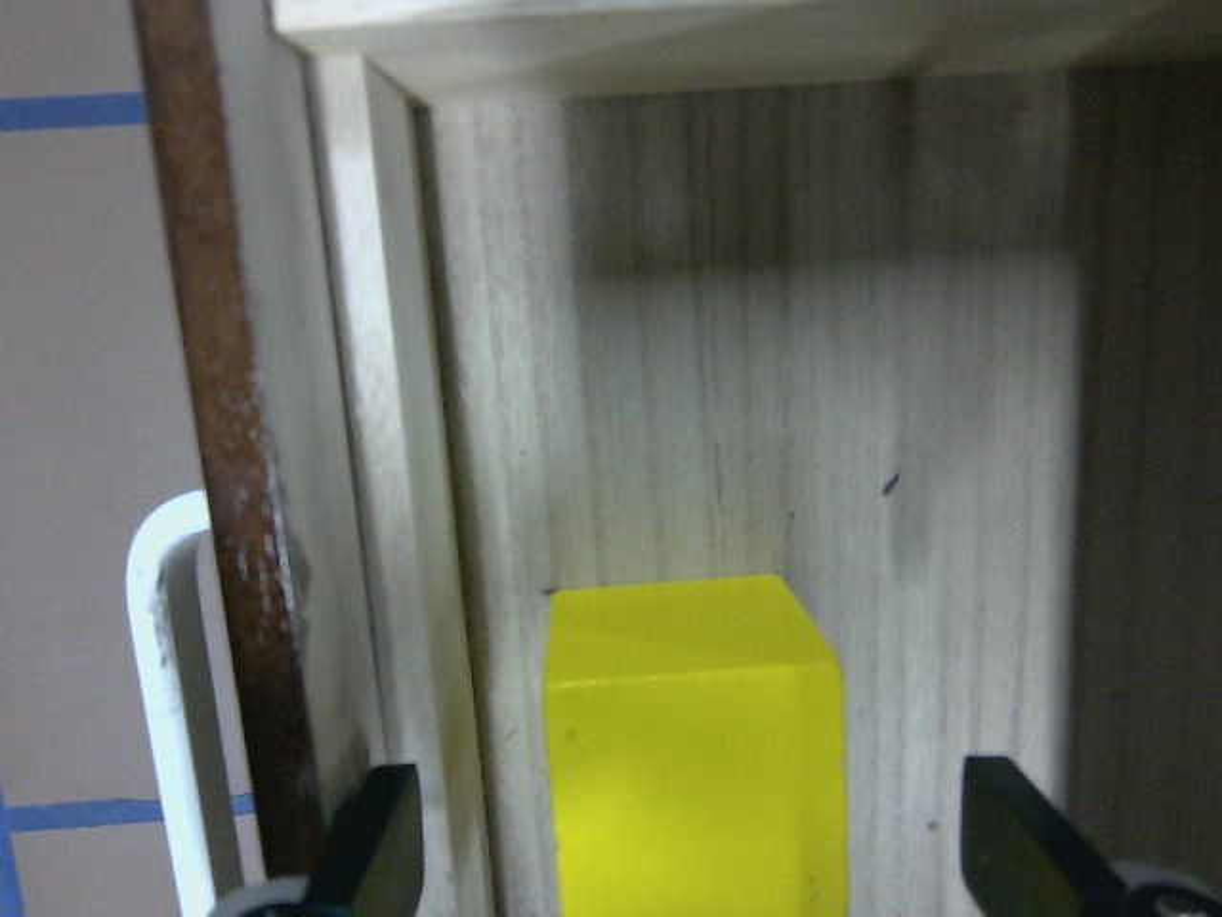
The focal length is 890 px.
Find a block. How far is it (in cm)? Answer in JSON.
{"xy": [694, 696], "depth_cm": 14.5}
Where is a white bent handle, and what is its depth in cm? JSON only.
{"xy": [163, 587], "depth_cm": 15.6}
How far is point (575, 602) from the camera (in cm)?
18.1
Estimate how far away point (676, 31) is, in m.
0.132
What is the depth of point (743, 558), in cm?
18.8
